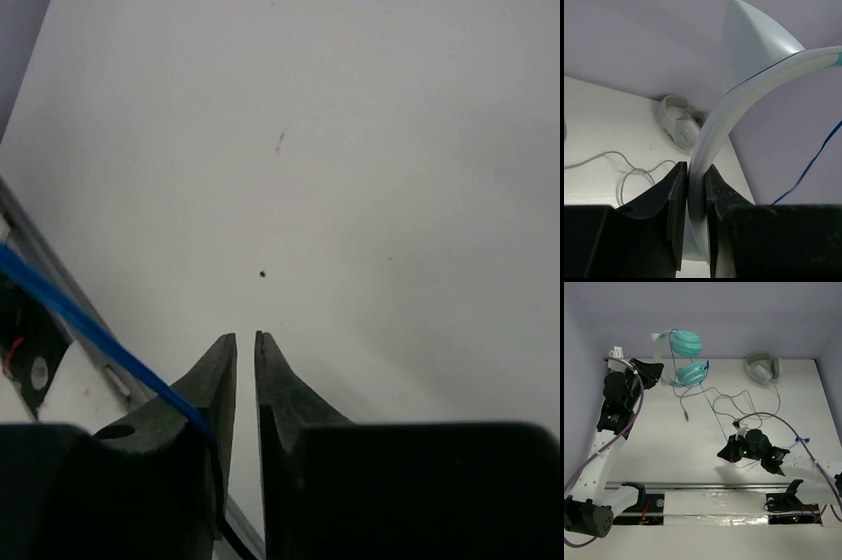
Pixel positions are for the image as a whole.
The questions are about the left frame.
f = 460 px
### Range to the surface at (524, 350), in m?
0.182m

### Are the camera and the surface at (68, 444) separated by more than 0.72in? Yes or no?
yes

